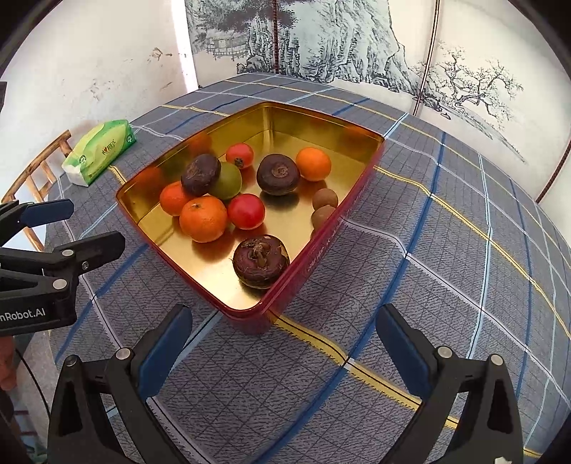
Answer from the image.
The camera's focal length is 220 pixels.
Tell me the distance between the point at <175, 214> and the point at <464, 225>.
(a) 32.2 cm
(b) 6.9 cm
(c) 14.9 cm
(a)

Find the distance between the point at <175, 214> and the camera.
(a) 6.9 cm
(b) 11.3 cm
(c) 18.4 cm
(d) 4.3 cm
(c)

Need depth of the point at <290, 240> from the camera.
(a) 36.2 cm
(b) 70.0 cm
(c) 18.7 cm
(c)

